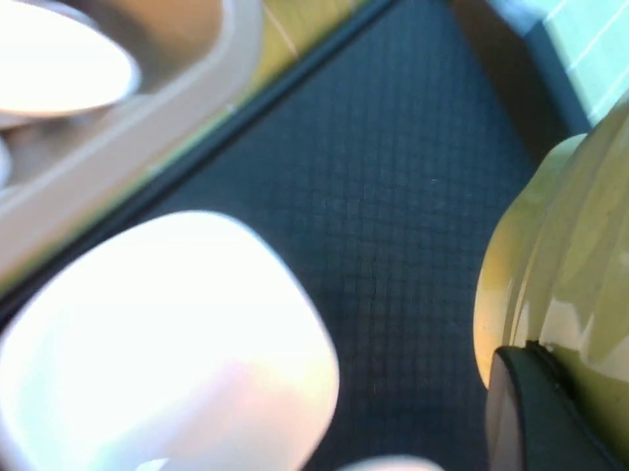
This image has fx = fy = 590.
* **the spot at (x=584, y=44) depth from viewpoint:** 45 cm
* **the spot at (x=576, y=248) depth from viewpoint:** 10 cm
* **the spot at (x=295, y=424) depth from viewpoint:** 26 cm
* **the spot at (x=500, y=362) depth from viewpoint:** 12 cm
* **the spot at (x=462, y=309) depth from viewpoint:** 35 cm
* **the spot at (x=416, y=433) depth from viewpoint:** 33 cm
